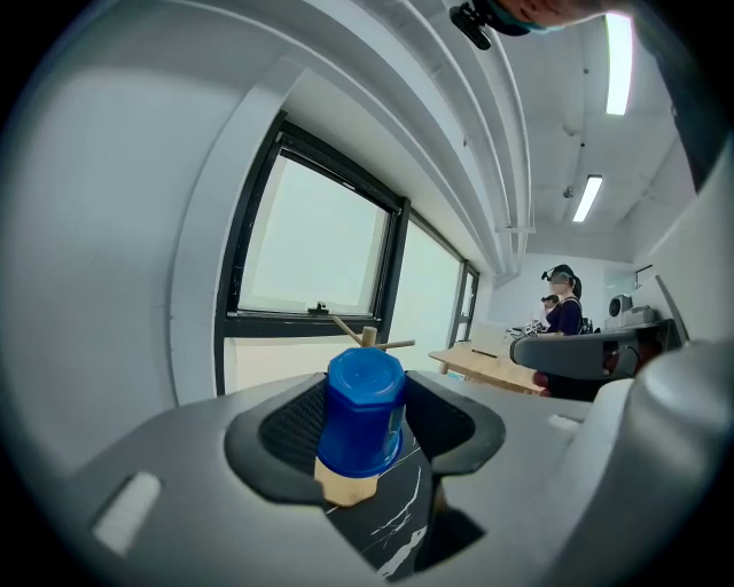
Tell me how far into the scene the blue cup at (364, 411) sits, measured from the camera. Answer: around 9 cm
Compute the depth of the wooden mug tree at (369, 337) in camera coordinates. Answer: around 26 cm
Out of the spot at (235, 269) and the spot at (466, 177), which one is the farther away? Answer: the spot at (466, 177)
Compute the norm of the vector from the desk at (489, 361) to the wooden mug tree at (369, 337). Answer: around 132 cm
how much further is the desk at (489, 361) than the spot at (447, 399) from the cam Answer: around 101 cm
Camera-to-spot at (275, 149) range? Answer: around 55 cm
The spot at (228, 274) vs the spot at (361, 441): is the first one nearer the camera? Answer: no
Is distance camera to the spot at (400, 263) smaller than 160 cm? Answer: yes
